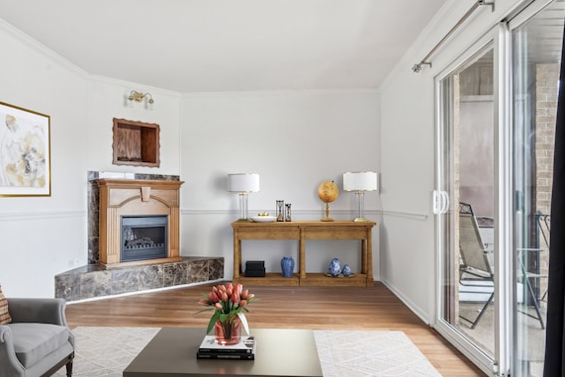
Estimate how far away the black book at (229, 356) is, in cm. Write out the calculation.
Opposite edges: (196, 355), (254, 356)
Physical size ≈ 29.7 cm
Apparent size = √((254 - 196)² + (356 - 355)²) = 58 px
Focal length ≈ 440 px
Distance = focal length · physical size / apparent size = 440 · 29.7 / 58 = 225.3 cm
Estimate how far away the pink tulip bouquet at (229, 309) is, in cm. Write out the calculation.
Opposite edges: (200, 300), (253, 299)
Physical size ≈ 27.6 cm
Apparent size = √((253 - 200)² + (300 - 299)²) = 53 px
Distance = focal length · physical size / apparent size = 440 · 27.6 / 53 = 229.1 cm
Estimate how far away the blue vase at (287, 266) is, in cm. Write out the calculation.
Opposite edges: (287, 256), (287, 277)
Physical size ≈ 29.0 cm
Apparent size = 277 - 256 = 21 px
Distance = focal length · physical size / apparent size = 440 · 29.0 / 21 = 607.6 cm
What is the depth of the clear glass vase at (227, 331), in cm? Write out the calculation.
Opposite edges: (227, 320), (227, 345)
Physical size ≈ 13.6 cm
Apparent size = 345 - 320 = 25 px
Distance = focal length · physical size / apparent size = 440 · 13.6 / 25 = 239.4 cm
